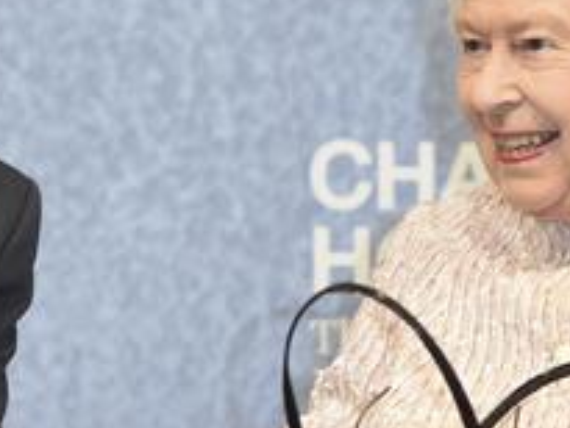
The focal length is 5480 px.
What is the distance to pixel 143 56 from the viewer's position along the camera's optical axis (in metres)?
7.92

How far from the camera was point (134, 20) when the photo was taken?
793 cm

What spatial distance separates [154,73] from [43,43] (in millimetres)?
167

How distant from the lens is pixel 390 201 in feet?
26.1

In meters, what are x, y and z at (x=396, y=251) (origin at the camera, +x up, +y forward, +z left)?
(-0.04, 6.49, -0.13)

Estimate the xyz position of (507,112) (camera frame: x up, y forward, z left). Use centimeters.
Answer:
(11, 603, -24)

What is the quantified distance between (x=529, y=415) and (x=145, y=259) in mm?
2027

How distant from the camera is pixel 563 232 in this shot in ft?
20.4

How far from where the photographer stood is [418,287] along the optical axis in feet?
20.7

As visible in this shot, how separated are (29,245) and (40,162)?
148cm

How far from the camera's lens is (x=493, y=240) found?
20.8 ft

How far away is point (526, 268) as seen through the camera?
245 inches

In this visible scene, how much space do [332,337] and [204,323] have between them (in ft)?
0.62

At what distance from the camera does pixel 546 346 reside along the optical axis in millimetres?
6008

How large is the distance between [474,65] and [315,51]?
184 centimetres

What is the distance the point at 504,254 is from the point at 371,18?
1720 mm

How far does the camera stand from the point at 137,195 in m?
7.94

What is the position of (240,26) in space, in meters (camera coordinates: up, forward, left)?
(0.27, 7.94, 0.06)

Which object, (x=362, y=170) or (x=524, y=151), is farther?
(x=362, y=170)
